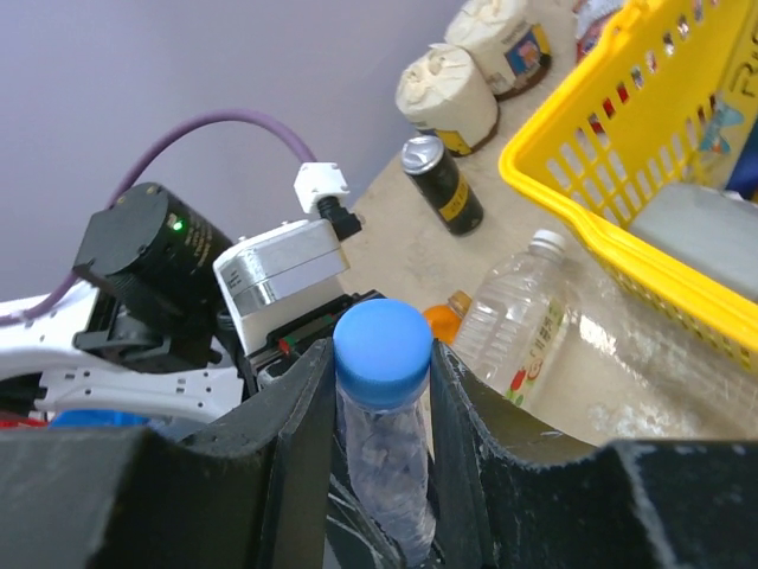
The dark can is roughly 2.1 inches across.
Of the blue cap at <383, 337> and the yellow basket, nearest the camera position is the blue cap.
